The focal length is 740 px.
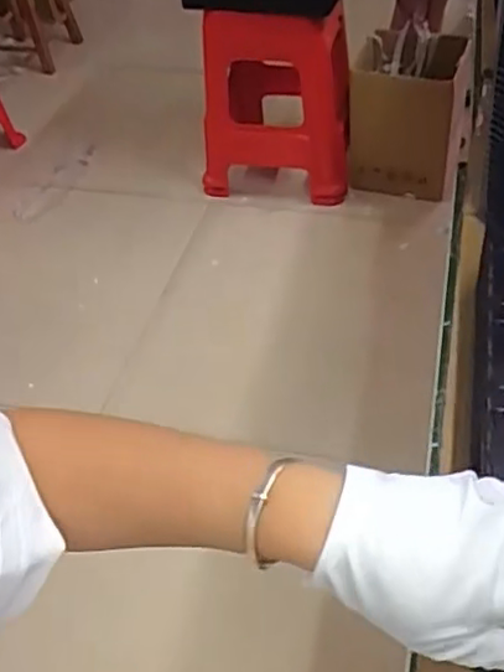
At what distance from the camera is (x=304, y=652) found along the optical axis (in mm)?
1111

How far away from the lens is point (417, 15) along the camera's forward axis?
1.648 metres

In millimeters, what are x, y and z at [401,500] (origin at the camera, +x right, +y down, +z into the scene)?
(77, 85, 378)

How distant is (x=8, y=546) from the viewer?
38.1 centimetres

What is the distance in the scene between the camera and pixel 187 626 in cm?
117.8

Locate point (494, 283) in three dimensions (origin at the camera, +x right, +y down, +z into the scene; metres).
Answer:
(0.185, -0.040, 0.551)

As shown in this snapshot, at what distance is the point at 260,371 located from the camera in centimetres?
186.9

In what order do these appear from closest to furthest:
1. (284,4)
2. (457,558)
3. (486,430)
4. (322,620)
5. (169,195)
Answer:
(457,558) < (486,430) < (322,620) < (284,4) < (169,195)

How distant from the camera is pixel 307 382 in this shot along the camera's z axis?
180.5 cm

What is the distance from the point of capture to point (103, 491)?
401 millimetres

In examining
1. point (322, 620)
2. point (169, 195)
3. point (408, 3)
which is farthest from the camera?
point (169, 195)

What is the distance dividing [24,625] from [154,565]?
0.224m

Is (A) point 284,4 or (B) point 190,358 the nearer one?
(A) point 284,4

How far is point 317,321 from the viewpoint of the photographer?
1806 millimetres

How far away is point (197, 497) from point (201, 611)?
863 millimetres

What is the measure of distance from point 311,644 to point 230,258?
985 mm

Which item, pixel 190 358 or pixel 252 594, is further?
pixel 190 358

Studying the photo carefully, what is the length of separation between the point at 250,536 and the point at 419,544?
88mm

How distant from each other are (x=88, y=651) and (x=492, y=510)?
3.218 ft

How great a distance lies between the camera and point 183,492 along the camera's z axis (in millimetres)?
395

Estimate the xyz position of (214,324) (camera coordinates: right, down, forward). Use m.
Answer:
(-0.095, -0.031, 1.925)

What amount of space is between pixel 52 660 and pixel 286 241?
41.28 inches
